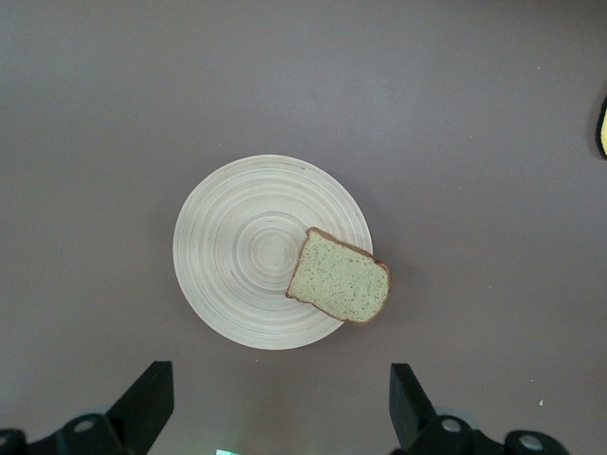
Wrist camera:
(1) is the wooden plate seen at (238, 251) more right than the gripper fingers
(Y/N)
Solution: N
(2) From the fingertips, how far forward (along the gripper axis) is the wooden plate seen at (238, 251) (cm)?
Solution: Roughly 41 cm.
